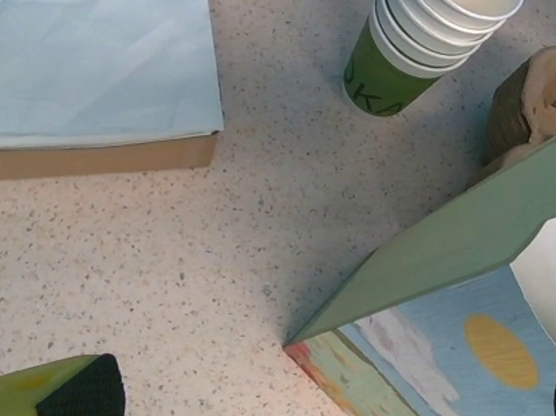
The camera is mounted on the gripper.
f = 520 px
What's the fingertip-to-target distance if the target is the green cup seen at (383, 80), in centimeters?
Something like 35.0 centimeters.
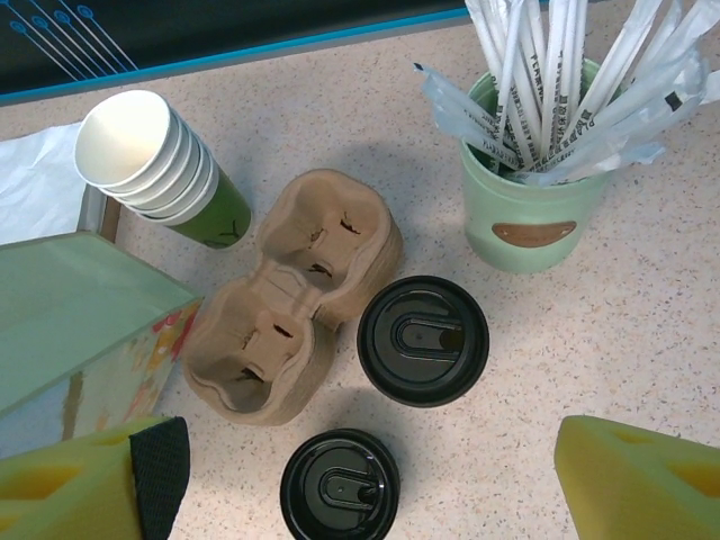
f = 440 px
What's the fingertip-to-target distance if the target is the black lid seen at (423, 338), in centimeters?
Something like 20.1 centimeters.
